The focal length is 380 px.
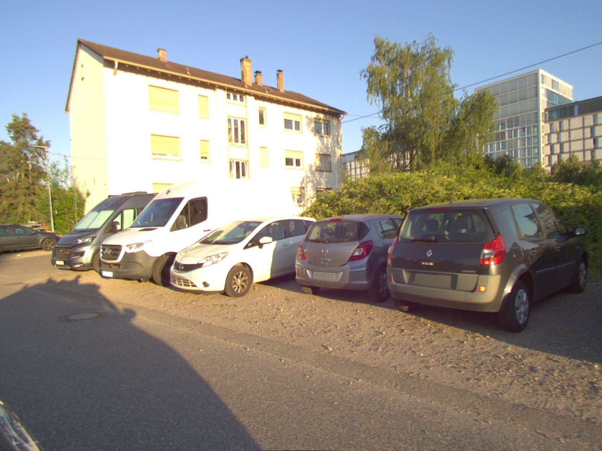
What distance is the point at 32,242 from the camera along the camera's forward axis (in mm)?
19840

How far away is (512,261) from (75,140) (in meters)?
29.2

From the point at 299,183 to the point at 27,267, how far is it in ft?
60.9

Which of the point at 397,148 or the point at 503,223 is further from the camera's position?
the point at 397,148

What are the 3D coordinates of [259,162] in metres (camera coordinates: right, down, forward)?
(-2.95, -4.31, 26.45)

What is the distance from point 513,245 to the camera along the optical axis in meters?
4.44

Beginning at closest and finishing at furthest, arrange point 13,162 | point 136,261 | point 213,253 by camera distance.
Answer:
1. point 213,253
2. point 136,261
3. point 13,162

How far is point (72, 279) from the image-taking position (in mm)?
10965

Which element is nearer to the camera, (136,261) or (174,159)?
(136,261)

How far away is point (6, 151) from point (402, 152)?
6446 centimetres

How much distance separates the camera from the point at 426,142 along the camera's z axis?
792 inches

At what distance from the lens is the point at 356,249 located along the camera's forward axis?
244 inches

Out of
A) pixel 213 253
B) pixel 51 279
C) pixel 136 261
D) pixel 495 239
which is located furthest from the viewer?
pixel 51 279

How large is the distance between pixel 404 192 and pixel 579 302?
19.3 feet

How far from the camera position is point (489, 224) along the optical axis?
4.61 metres

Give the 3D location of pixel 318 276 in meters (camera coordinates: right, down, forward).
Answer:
(0.31, 0.86, 6.57)

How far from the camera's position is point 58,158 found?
2447 centimetres

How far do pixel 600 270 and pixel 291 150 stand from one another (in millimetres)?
22829

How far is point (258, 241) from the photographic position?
763cm

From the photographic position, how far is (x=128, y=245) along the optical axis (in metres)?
8.36

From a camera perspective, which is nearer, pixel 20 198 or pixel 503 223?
pixel 503 223

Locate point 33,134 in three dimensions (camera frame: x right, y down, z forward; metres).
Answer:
(-43.80, -14.53, 61.17)

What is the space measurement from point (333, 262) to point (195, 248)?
303 cm
